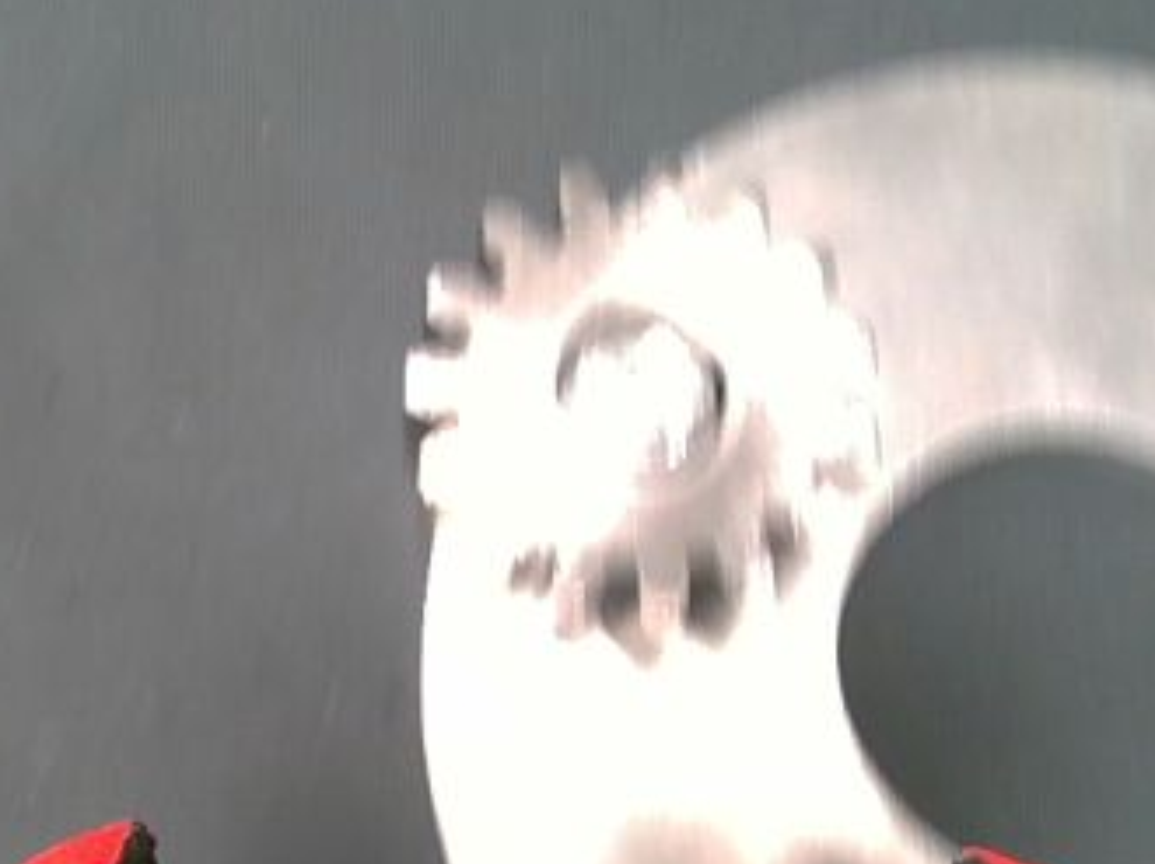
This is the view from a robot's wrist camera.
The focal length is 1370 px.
the gear at (638, 393) aperture needed: 1.9 inches.
distance from camera to the gear at (638, 393): 4.8 inches.
